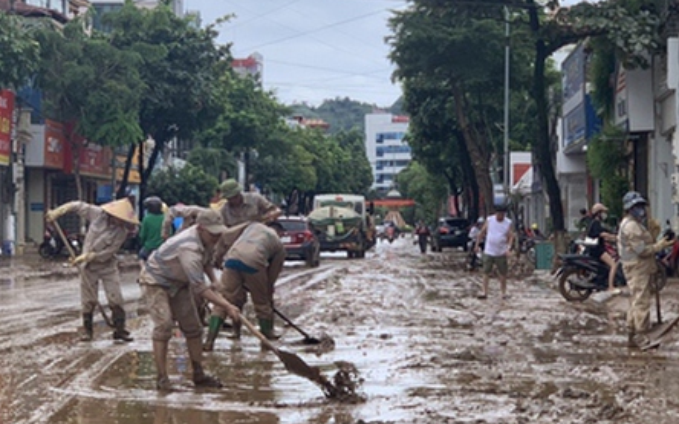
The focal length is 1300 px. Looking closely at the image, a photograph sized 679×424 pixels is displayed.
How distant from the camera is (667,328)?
12777mm

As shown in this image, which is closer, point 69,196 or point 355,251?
point 355,251

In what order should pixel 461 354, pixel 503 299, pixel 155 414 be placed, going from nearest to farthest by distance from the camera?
pixel 155 414
pixel 461 354
pixel 503 299

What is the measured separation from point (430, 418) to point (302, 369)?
1607mm

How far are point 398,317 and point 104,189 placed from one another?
158 ft

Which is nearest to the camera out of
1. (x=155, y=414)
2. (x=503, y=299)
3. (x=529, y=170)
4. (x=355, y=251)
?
(x=155, y=414)

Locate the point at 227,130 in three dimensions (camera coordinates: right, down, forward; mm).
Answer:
(-6244, -4502, 72341)

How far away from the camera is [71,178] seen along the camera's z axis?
198ft

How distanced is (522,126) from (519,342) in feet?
172

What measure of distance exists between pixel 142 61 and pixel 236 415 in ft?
145

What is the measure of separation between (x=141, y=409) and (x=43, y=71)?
130 ft

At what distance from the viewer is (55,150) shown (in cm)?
5487

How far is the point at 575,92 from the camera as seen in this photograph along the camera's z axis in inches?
1824

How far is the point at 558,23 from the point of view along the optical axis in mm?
34718

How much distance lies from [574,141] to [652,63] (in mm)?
13825

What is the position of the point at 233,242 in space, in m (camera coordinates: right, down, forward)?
(-1.14, 0.33, 13.92)

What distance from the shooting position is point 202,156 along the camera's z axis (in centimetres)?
6996

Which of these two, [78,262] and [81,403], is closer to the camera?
[81,403]

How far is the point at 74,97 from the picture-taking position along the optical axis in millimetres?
48769

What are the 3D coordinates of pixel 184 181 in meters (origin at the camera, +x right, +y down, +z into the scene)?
(-7.67, -1.51, 64.37)

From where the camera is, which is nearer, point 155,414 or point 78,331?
point 155,414

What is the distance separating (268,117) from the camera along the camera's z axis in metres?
76.1

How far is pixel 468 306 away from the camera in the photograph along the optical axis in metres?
20.1
